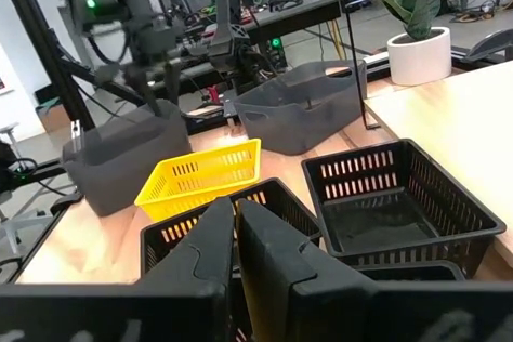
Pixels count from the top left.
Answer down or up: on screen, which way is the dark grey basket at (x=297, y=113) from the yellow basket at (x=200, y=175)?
up
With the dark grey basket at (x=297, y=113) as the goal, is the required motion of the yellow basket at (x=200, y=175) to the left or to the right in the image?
right
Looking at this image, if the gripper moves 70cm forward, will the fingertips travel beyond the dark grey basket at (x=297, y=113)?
yes
